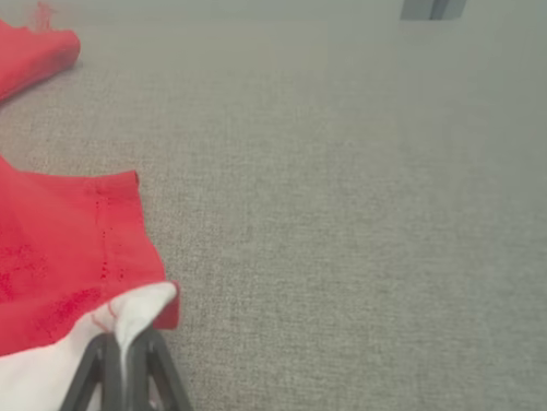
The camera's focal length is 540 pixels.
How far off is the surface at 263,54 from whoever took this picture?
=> The surface at 263,54 sits about 12.7 inches away.
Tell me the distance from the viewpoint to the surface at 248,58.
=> The surface at 248,58 sits about 12.5 inches away.
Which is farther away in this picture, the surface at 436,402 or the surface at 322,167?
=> The surface at 322,167 is the more distant one.
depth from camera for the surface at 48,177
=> Somewhere near 8.3 inches.
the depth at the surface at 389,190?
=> Estimated at 8.9 inches.
